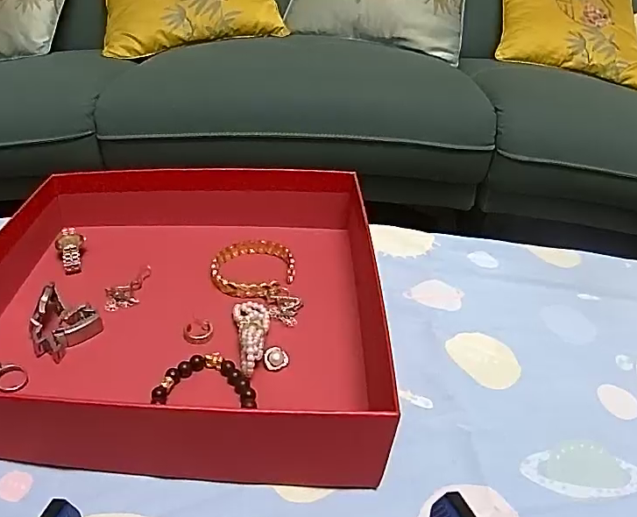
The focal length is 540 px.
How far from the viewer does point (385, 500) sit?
220mm

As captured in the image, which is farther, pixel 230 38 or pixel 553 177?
pixel 230 38

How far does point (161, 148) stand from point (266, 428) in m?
0.788

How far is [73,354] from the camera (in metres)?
0.287

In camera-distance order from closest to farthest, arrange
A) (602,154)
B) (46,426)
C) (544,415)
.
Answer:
(46,426) → (544,415) → (602,154)

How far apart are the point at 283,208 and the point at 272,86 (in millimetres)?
565

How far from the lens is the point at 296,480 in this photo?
0.221 metres

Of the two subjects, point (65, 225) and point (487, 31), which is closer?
point (65, 225)

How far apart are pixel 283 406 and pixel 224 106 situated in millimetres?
721

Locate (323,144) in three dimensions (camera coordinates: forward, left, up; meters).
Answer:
(0.896, -0.011, 0.193)

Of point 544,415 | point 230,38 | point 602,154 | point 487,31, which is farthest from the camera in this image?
point 487,31

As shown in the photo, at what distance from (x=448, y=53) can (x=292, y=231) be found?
955mm

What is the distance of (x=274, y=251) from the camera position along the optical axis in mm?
386

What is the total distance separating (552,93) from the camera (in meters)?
0.968

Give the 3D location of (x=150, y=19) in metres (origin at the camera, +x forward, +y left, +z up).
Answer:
(1.117, 0.363, 0.564)

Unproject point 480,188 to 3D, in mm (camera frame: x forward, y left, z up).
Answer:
(987, -306, 138)

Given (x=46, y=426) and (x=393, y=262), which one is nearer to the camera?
(x=46, y=426)

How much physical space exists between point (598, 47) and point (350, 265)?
1128 mm

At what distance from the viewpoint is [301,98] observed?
89.5cm

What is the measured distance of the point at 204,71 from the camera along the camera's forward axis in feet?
3.111

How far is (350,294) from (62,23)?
1291 millimetres

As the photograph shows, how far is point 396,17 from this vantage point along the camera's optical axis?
1158 mm

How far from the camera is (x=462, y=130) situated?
902 millimetres
